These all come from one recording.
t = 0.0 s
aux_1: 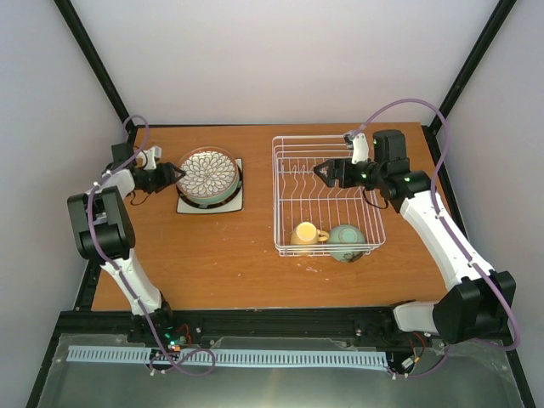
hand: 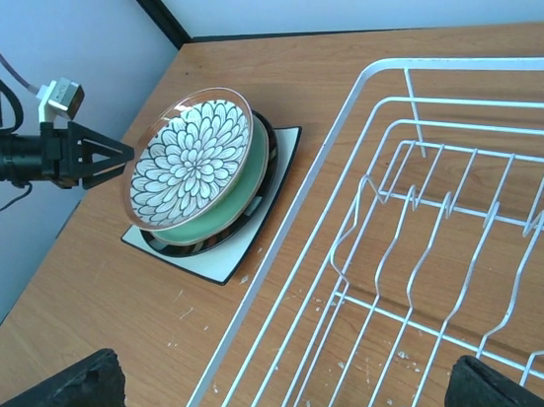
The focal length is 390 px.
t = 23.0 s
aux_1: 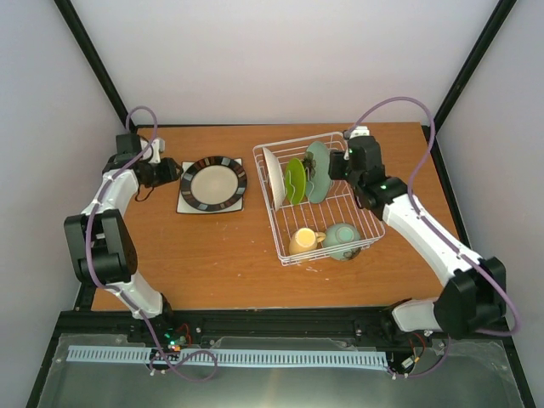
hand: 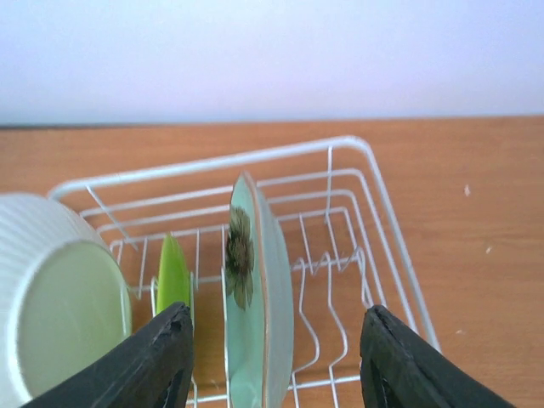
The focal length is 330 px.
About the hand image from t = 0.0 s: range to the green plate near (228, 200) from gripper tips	350 mm
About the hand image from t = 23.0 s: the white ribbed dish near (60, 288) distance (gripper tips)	195 mm
